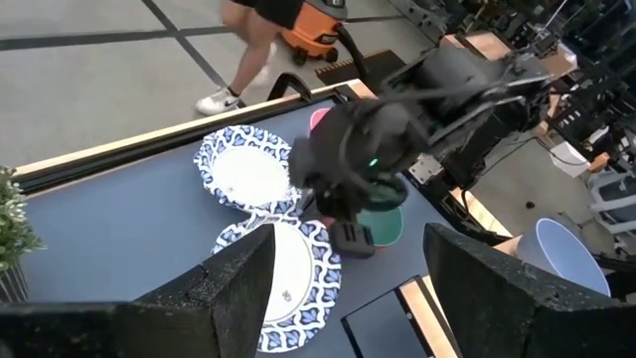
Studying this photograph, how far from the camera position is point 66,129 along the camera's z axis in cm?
136.5

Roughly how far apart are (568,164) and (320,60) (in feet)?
11.034

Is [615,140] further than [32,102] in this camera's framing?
Yes

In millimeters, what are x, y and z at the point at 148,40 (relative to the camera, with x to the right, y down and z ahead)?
(-1050, -864, 1941)

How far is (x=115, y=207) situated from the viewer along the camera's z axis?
44.8 cm

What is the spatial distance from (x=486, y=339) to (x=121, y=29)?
237.2 cm

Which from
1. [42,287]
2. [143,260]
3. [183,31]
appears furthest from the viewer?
[183,31]

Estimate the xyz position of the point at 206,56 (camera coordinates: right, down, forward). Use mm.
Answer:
(-757, -831, 2111)

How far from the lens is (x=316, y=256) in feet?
1.647

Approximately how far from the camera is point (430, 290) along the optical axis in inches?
15.59

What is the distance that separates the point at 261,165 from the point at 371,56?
2.951m

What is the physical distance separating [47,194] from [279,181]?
341 mm

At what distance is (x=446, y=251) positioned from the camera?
89 mm

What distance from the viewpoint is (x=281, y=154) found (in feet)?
2.045

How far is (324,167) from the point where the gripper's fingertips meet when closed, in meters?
0.209

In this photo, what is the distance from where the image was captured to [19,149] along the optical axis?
1.236 meters

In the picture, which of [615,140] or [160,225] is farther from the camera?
[615,140]

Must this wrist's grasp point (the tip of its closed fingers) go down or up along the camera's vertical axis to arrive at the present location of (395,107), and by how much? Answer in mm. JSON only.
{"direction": "up", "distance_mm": 84}

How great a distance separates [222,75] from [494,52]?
1.813 m

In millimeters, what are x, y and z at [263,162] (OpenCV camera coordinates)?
(-109, -38, 615)

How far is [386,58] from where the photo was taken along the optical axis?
3.357 metres

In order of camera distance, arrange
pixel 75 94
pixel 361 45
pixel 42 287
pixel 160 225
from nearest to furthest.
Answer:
pixel 42 287 < pixel 160 225 < pixel 75 94 < pixel 361 45

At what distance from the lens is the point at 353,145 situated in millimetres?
283

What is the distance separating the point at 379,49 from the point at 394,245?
10.533 feet

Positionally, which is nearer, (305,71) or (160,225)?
(160,225)

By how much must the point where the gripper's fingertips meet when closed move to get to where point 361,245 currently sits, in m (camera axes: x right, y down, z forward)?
(0.035, 0.052, 0.254)

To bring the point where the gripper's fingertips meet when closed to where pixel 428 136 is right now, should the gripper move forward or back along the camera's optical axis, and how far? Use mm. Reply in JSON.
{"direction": "forward", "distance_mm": 178}
